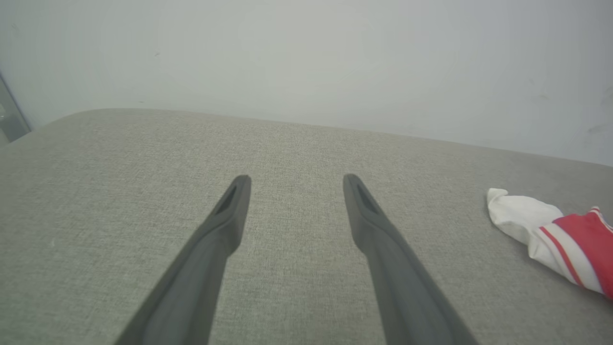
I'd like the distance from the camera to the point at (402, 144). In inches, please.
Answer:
13.7 in
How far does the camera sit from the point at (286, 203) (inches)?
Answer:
8.5 in
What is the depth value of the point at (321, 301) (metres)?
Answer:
0.150 m
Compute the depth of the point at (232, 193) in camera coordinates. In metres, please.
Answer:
0.088 m
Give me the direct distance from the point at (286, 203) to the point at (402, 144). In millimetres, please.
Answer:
220 mm
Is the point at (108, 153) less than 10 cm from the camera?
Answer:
no
